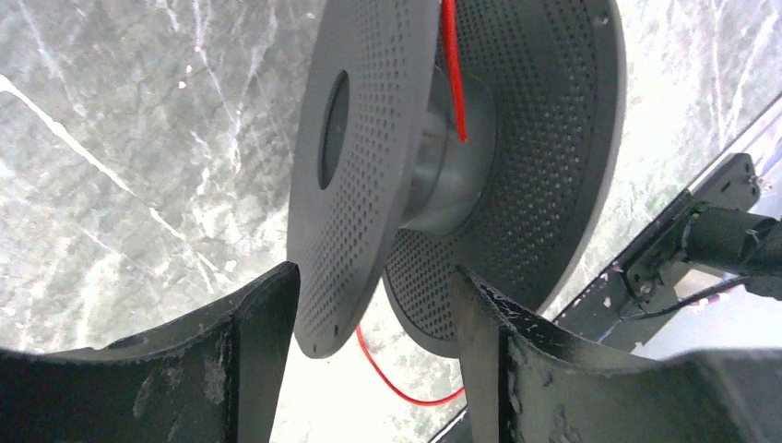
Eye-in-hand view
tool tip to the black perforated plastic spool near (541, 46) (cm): 10.9
